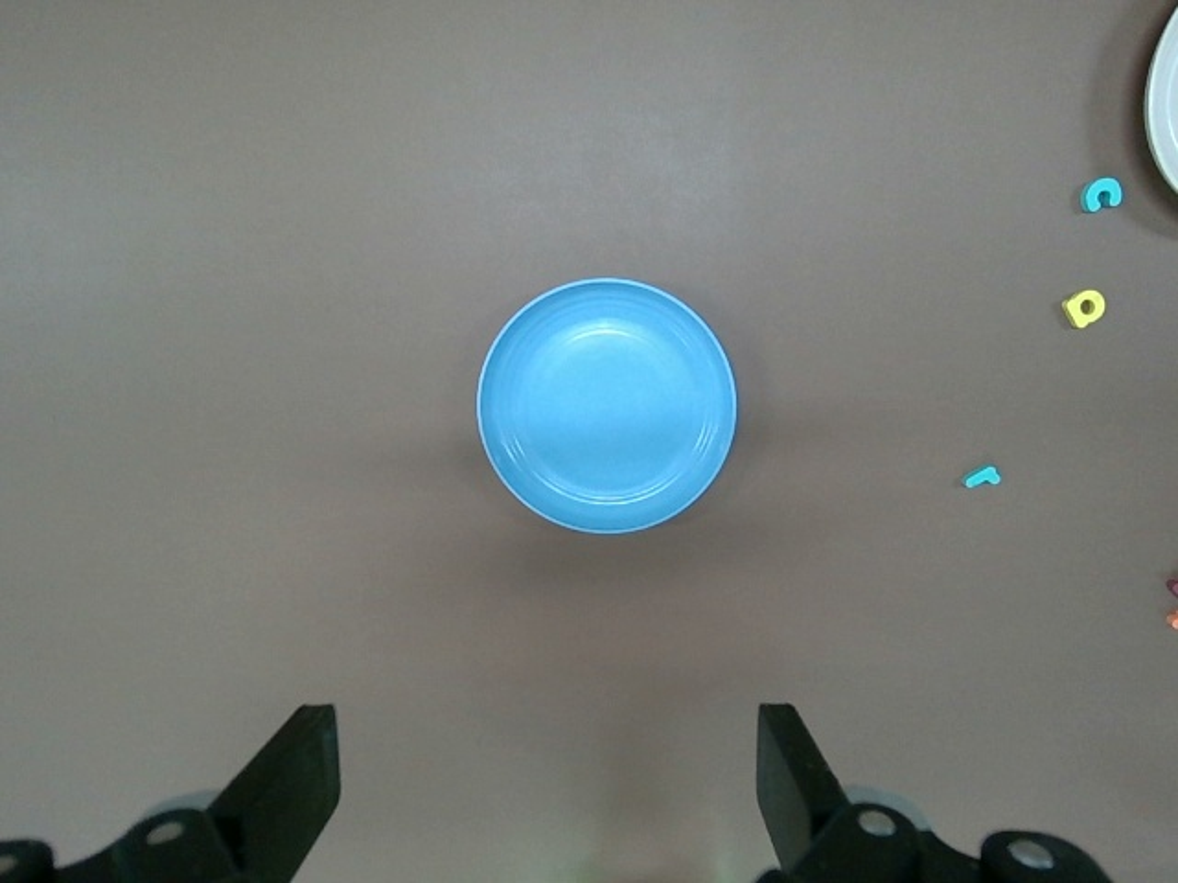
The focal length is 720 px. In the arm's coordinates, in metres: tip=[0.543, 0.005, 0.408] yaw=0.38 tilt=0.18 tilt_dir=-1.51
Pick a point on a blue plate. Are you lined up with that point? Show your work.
Blue plate: at (608, 405)
Spot straight below the gripper: (610, 395)
Offset right in the picture: about -0.001 m
Offset up in the picture: about -0.007 m
Picture right, in the arm's axes = (cos(yaw), sin(yaw)) = (cos(0.38), sin(0.38)) = (0.929, 0.371)
Picture up, in the arm's axes = (-sin(yaw), cos(yaw)) = (-0.371, 0.929)
Move = offset right * picture right + offset up * picture up = -0.001 * (0.929, 0.371) + (-0.007) * (-0.371, 0.929) = (0.002, -0.007) m
Target = tip + move = (0.543, 0.005) + (0.002, -0.007) = (0.545, -0.002) m
Distance to move = sqrt(0.002^2 + (-0.007)^2) = 0.007 m
Lined up (within 0.02 m)? 0.007 < 0.02, so yes
